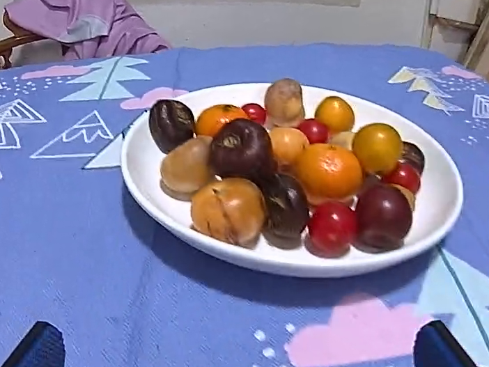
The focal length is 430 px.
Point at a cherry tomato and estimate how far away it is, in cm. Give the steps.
Location: (331, 228)
Edges: (308, 229), (356, 229)
Span in the image = 356 − 308 = 48 px
Actual span ≈ 2.9 cm
Distance from the camera = focal length × actual span ÷ span in the image = 430 × 2.9 ÷ 48 = 26.0 cm
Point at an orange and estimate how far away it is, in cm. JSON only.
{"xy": [331, 174], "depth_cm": 28.2}
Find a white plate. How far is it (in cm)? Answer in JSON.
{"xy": [439, 196], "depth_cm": 29.9}
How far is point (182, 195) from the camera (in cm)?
30.3
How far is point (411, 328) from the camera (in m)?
0.229
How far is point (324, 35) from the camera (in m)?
1.409
